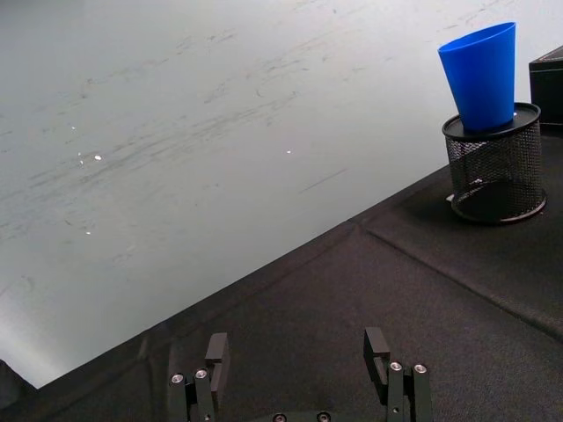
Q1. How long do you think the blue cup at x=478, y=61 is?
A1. roughly 3.7 inches

